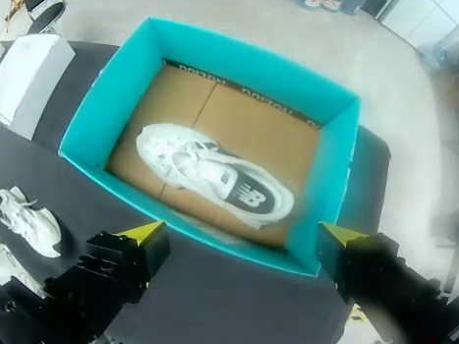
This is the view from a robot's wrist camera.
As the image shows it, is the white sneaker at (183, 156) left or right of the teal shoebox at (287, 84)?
Left
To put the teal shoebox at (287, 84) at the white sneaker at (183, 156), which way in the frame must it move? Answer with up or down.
Down
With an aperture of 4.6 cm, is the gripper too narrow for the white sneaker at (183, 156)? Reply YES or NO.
YES
